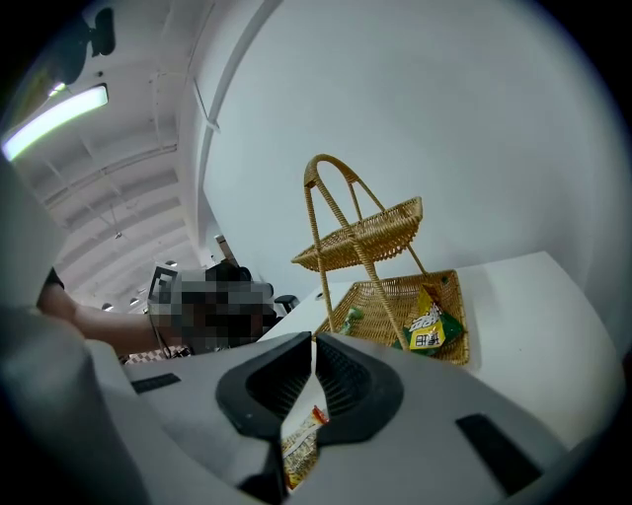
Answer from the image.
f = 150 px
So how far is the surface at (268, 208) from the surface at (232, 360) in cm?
86.1 cm
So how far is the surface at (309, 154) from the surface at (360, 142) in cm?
20.8 cm
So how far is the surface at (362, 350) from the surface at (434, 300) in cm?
21.1 cm
